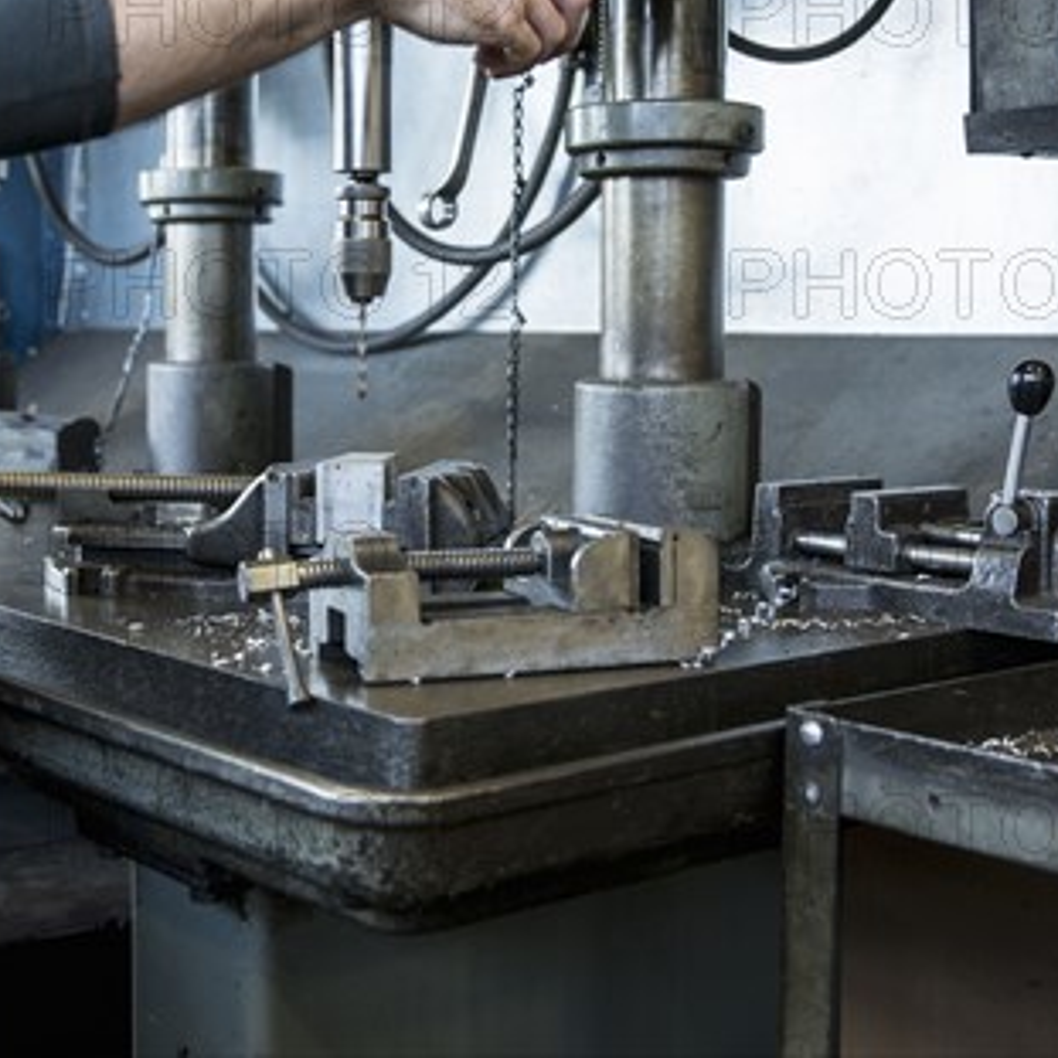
- Depth estimate for the operating lever seen at (1022, 437), please. Answer in metres. Leave out the unit.
= 1.53
- How far is the drill press column seen at (209, 290) from me, looking through this camera in metres? Leave out the unit.
= 2.02
- What's the distance to the metal chain seen at (515, 280) from the camera position in metres? Leave out the unit.
= 1.76
- Checking: how far is the metal chain seen at (515, 280) from the black hose seen at (831, 42) in metres? Leave out the unit.
= 0.34
- Estimate the camera's range to the black hose seen at (831, 42). Answer in metres. Leave out the unit.
= 1.94
- Guess how far point (927, 39) is from the lens. Answer in metres. Leave out the unit.
= 1.91
- How far does point (338, 733) lie from the point of view of this shot in metres? Leave out the unit.
= 1.30
- Tell me the distance from the viewpoint to point (682, 301). Answer in metres. Leave out the unit.
= 1.66
